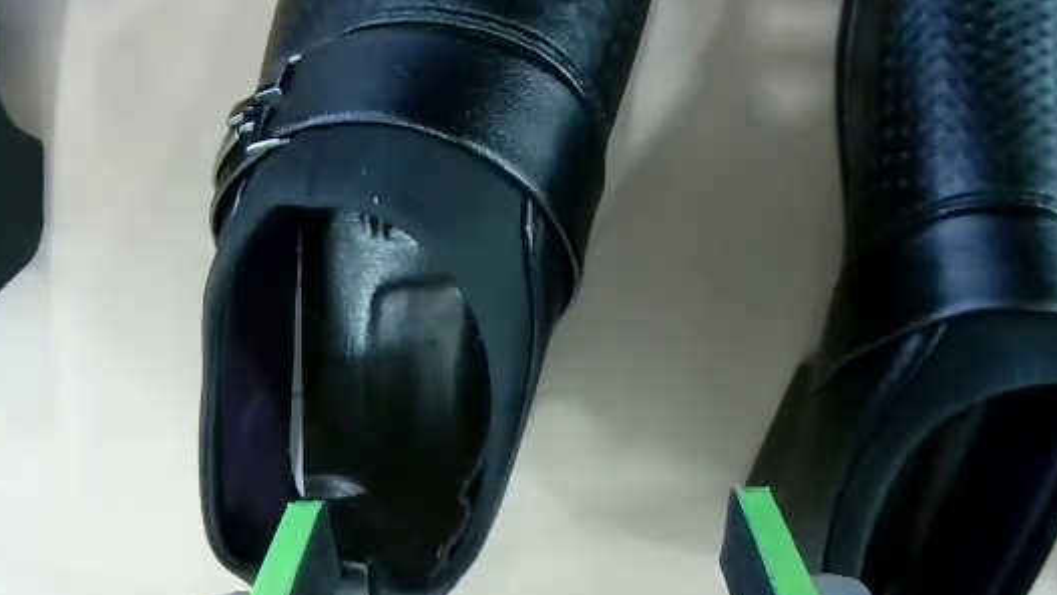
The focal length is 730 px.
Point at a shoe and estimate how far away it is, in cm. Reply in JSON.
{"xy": [410, 165], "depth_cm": 11.9}
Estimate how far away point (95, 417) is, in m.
0.246
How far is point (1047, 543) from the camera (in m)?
0.145
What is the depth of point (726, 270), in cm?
21.2
